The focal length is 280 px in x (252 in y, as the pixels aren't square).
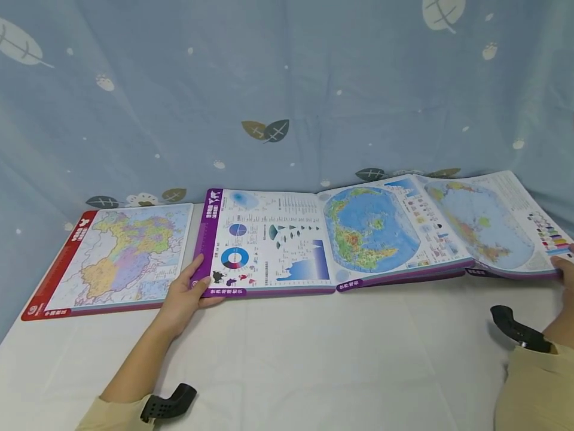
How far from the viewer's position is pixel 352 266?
1.633 ft

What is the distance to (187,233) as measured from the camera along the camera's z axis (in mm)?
591

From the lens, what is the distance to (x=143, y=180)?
606 mm

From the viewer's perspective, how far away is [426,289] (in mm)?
483

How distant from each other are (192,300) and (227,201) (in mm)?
262

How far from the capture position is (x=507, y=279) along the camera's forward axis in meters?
0.484

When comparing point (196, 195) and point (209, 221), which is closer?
point (209, 221)

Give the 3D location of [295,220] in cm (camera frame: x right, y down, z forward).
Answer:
(1.9, 1.2, 59.8)

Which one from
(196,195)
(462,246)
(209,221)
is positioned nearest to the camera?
(462,246)

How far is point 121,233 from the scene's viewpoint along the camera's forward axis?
0.599 meters

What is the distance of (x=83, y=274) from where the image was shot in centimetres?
52.8

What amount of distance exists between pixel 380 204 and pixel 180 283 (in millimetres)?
421

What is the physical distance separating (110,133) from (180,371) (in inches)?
18.20

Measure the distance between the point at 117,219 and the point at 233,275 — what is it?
0.337 meters

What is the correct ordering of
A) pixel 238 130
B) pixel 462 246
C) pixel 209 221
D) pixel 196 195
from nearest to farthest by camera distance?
pixel 462 246 < pixel 238 130 < pixel 209 221 < pixel 196 195

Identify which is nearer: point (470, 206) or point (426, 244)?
point (426, 244)

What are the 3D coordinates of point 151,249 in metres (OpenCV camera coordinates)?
(-0.278, 0.077, 0.566)

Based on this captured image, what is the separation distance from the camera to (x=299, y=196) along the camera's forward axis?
26.00 inches

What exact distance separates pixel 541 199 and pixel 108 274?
0.862m

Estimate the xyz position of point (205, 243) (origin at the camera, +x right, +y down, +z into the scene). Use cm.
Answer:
(-15.7, 5.9, 53.5)

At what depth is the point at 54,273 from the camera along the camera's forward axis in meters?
0.534

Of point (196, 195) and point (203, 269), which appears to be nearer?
point (203, 269)

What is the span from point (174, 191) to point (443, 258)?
0.569m
